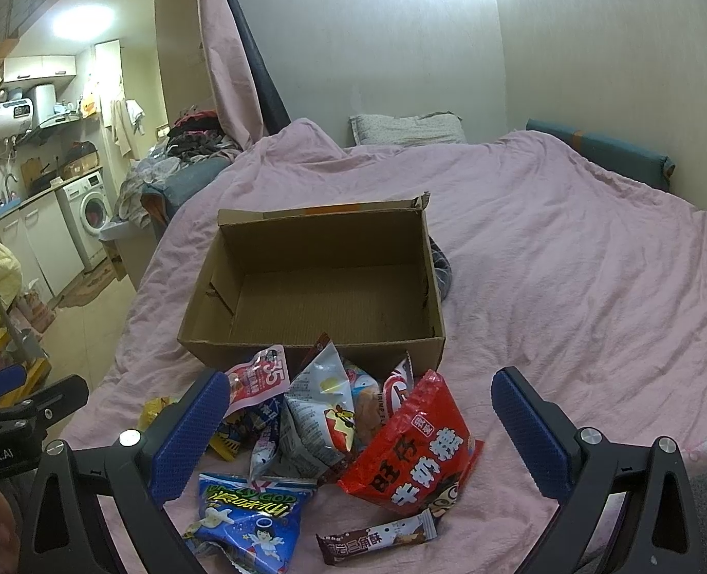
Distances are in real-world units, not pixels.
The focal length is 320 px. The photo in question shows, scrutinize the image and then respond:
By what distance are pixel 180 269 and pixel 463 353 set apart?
542 millimetres

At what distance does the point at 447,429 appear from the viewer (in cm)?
20.4

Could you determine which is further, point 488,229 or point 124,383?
point 488,229

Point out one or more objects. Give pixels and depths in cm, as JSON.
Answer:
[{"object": "open cardboard box", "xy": [318, 293], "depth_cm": 44.7}]

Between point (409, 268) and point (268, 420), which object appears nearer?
point (268, 420)

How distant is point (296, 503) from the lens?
0.662ft

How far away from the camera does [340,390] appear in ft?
0.79

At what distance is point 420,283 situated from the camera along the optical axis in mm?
432

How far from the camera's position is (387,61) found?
142.5 cm

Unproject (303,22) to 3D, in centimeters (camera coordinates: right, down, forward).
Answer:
(-28.5, -144.8, 127.3)

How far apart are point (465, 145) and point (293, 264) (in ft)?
3.29

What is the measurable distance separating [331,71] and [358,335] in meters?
1.63

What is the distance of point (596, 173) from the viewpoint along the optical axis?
2.512 ft

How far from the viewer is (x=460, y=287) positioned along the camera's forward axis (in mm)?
466

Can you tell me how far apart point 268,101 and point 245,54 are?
10.15 inches

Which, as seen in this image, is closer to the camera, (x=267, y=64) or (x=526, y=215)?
(x=526, y=215)

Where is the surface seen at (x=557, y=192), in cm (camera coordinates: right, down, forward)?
(57.4, -26.4, 73.3)

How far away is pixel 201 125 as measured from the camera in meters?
1.02
